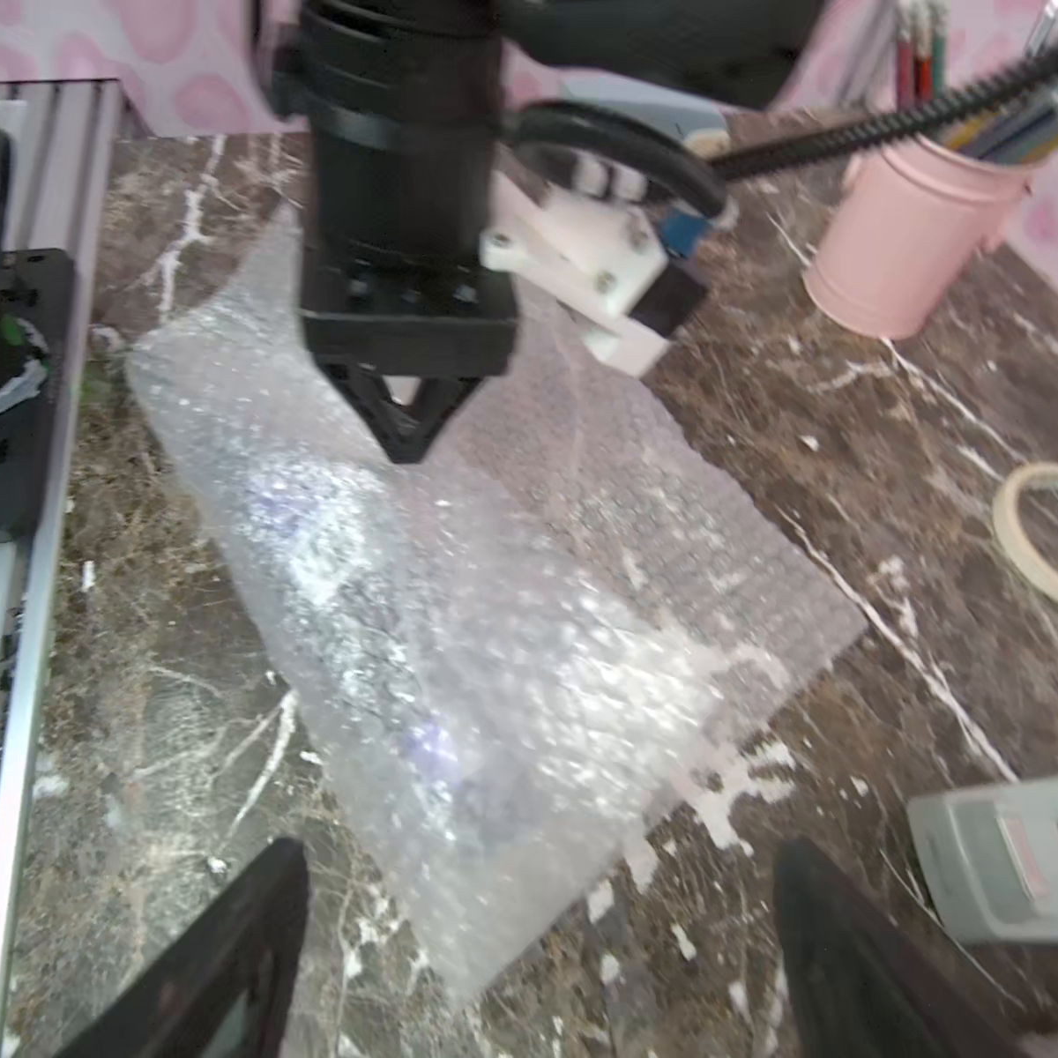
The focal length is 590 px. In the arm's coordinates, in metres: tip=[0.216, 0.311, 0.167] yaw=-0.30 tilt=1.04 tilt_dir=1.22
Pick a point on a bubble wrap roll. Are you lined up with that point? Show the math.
Bubble wrap roll: at (516, 689)
Where the gripper would land, going straight down: (504, 912)
Offset right in the picture: about 0.003 m
Offset up in the picture: about 0.082 m
Picture right, in the arm's axes = (cos(yaw), sin(yaw)) = (cos(-0.30), sin(-0.30)) = (0.955, -0.296)
Picture up, in the arm's axes = (-sin(yaw), cos(yaw)) = (0.296, 0.955)
Move = offset right * picture right + offset up * picture up = 0.003 * (0.955, -0.296) + 0.082 * (0.296, 0.955) = (0.027, 0.077) m
New position = tip + move = (0.216, 0.311) + (0.027, 0.077) = (0.243, 0.388) m
Length of the move = sqrt(0.027^2 + 0.077^2) = 0.082 m
Lined up (within 0.02 m)? 0.082 >= 0.02, so no
